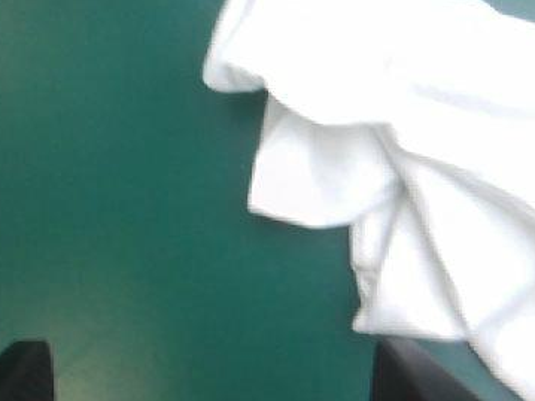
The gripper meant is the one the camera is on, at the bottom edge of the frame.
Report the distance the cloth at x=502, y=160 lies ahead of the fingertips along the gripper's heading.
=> 0.134 meters.
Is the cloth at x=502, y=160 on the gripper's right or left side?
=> Right.
